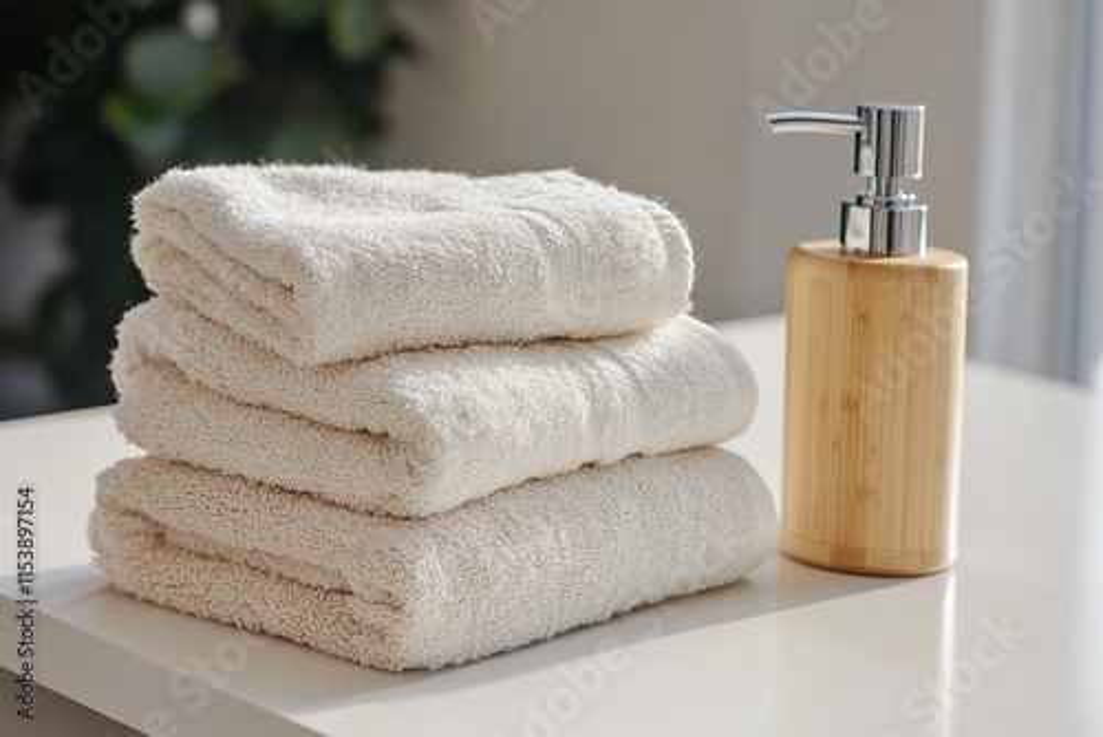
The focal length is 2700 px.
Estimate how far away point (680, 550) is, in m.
1.00
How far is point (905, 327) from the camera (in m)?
1.02
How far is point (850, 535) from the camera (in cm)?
104.3
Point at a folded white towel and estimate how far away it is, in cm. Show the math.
Pixel: (435, 561)
Endpoints: (104, 568), (773, 541)
Size in the image = sqrt((773 - 104)^2 + (568 - 541)^2) = 670 px
True size: about 23.7 cm
Depth = focal length * true size / size in the image = 2700 * 23.7 / 670 = 95.5 cm
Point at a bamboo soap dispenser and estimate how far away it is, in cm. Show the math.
Pixel: (874, 369)
Endpoints: (870, 572), (874, 104)
Size in the image = sqrt((874 - 870)^2 + (572 - 104)^2) = 468 px
True size: about 17.9 cm
Depth = focal length * true size / size in the image = 2700 * 17.9 / 468 = 103.3 cm
